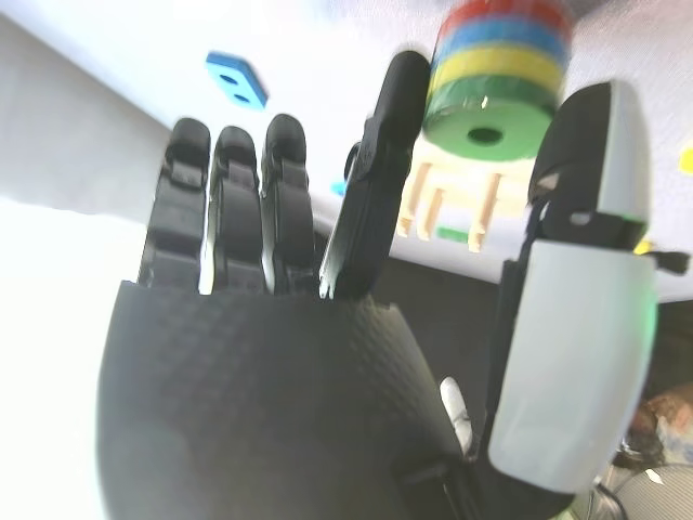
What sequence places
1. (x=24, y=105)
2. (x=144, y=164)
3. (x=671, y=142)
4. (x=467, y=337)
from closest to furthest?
1. (x=671, y=142)
2. (x=24, y=105)
3. (x=144, y=164)
4. (x=467, y=337)

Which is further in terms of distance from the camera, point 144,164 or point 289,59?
point 144,164

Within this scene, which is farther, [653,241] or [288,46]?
[653,241]

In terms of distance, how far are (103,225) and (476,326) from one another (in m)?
0.849

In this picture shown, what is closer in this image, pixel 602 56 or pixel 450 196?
pixel 602 56

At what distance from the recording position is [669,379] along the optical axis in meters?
1.540

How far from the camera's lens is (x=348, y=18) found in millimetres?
156

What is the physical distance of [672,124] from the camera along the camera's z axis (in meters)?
0.160

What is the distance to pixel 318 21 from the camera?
16.2 cm

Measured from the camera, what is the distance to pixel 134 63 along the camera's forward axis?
10.10 inches

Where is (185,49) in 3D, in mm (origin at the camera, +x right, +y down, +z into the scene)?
(-106, -146, 218)

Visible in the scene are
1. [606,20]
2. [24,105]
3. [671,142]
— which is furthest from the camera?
[24,105]

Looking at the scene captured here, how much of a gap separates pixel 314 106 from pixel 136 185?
276 millimetres

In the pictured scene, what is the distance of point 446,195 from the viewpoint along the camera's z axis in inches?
12.14

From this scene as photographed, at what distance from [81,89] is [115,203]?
0.385ft

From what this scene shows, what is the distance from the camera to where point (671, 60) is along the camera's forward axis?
0.416 ft

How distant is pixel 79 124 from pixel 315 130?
233mm

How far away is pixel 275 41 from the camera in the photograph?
0.608 ft

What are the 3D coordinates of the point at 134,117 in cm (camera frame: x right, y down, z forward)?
(-23.4, -17.7, 37.1)

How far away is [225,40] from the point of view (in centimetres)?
19.8

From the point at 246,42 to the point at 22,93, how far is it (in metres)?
0.227

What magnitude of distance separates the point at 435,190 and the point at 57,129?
0.339m

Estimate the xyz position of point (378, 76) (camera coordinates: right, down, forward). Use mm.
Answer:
(11, -112, 191)
